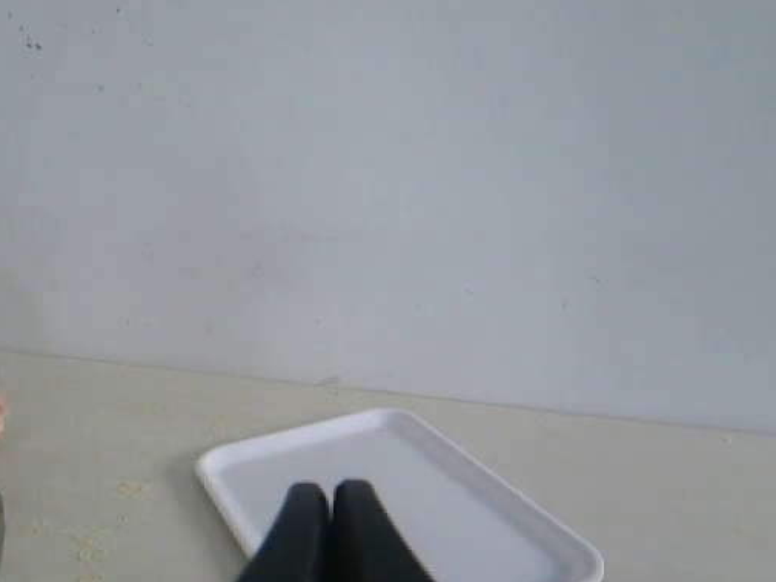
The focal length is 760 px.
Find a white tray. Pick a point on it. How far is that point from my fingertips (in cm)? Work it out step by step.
Where the fingertips would meet: at (331, 534), depth ≈ 12.0 cm
White tray: at (500, 556), depth ≈ 48.6 cm
Forward = object depth − fingertip depth = 48.6 − 12.0 = 36.6 cm
Right of the fingertips ≈ 10.6 cm
Down from the fingertips ≈ 11.1 cm
Straight-line distance = √(forward² + right² + down²) = √(36.6² + 10.6² + 11.1²) = 39.7 cm
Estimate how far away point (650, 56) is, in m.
0.545
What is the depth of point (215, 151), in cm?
66.7
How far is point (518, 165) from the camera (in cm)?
60.1
